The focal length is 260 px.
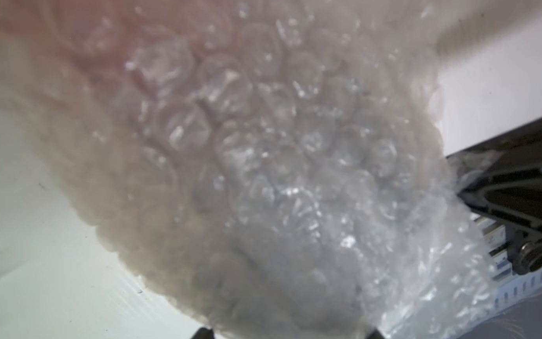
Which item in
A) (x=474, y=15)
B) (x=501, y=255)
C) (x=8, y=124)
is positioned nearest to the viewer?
(x=8, y=124)

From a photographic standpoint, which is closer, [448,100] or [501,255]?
[448,100]

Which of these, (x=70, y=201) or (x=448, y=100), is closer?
(x=70, y=201)

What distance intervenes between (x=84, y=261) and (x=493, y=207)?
222 millimetres

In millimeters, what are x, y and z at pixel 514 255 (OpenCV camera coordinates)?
(231, 76, 227)

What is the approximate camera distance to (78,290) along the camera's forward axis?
0.558 ft

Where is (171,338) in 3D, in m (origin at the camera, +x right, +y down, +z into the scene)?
(-0.075, 0.121, 0.197)

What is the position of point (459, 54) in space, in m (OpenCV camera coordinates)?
(0.121, -0.068, 0.166)

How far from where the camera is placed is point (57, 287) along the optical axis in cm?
16.7

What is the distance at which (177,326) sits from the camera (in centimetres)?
19.4

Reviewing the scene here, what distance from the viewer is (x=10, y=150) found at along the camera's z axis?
14.0 centimetres

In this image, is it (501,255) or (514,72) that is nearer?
(514,72)

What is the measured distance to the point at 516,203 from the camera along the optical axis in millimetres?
102

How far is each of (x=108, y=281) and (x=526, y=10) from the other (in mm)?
313

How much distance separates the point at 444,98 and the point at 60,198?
0.789ft

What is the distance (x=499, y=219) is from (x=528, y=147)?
0.033m

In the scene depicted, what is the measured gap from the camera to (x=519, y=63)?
17.4cm

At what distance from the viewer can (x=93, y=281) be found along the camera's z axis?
6.71 inches

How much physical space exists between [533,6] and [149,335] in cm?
33.5

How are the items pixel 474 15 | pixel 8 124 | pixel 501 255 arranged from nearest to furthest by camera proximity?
1. pixel 8 124
2. pixel 474 15
3. pixel 501 255

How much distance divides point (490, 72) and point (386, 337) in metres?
0.177

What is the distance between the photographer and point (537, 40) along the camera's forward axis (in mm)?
171

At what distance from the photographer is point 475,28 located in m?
0.162
